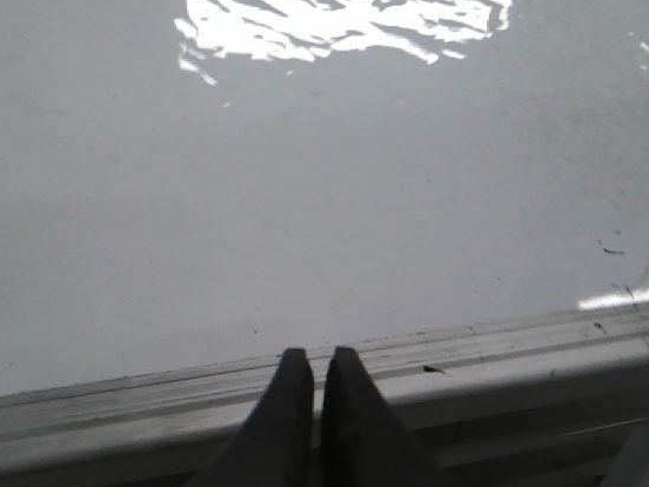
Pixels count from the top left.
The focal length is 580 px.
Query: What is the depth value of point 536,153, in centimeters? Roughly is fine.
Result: 20 centimeters
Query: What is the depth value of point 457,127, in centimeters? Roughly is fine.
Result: 19 centimeters
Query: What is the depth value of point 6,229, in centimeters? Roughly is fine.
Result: 16 centimeters
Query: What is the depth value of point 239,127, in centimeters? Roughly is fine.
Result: 18 centimeters
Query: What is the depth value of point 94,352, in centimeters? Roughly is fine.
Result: 16 centimeters
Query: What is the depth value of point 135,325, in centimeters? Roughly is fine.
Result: 16 centimeters
